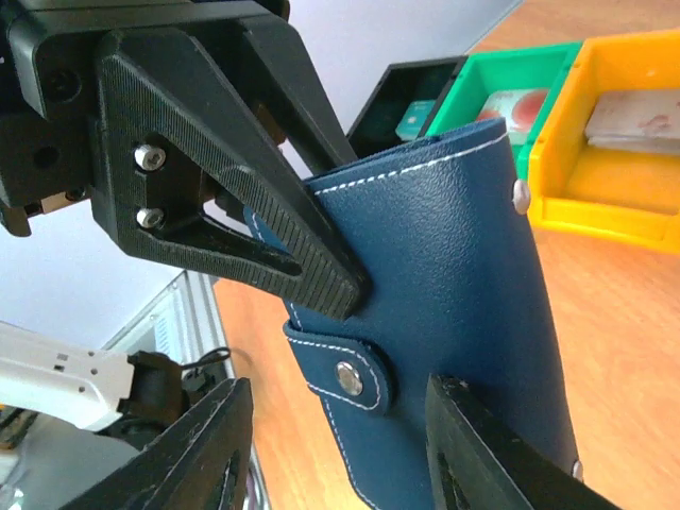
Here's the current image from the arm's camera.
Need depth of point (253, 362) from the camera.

around 21.2 in

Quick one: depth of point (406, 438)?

around 4.1 in

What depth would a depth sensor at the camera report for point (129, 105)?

around 3.6 in

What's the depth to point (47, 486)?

around 25.6 in

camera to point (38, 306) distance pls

around 26.0 in

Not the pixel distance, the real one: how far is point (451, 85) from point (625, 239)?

around 9.7 in

